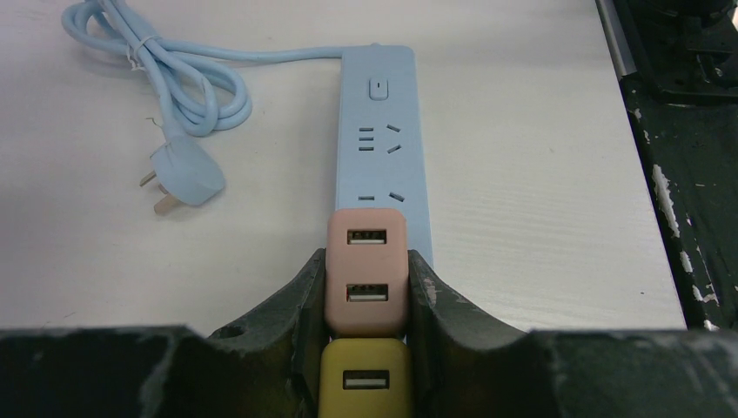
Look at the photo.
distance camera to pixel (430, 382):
92mm
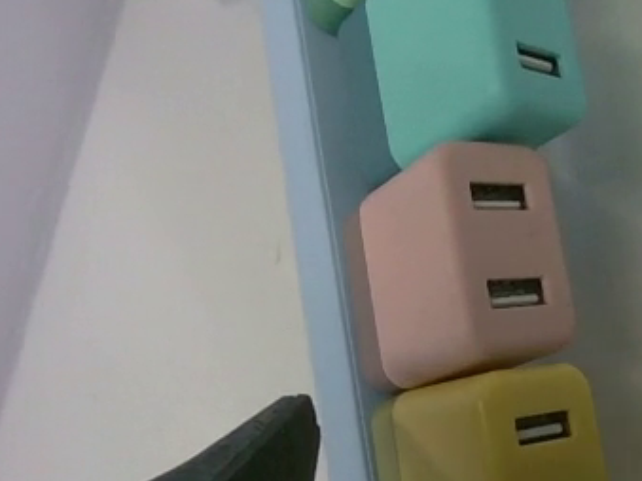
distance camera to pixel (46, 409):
608mm
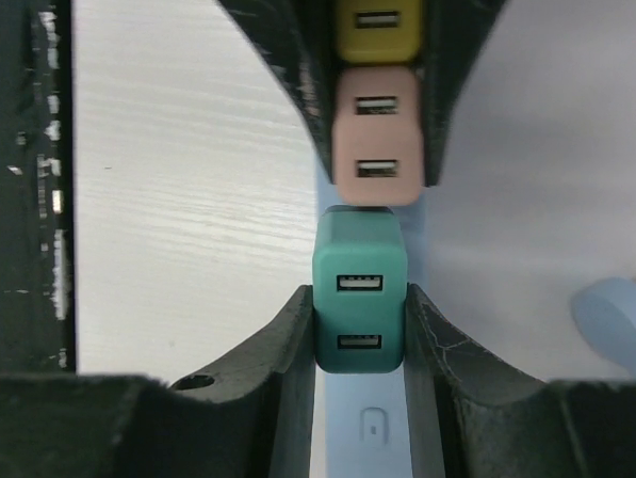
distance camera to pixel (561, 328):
204mm
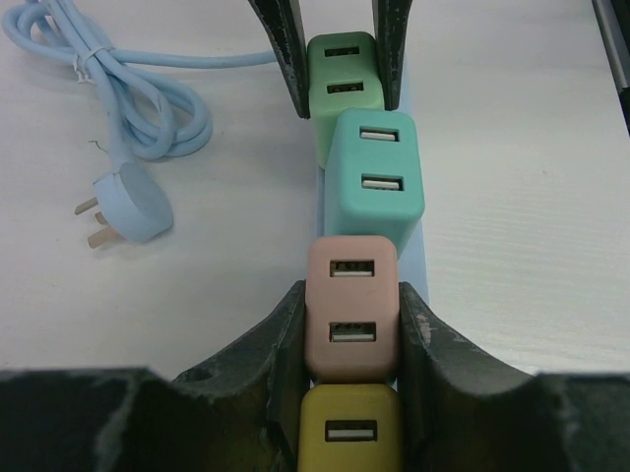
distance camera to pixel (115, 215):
201mm
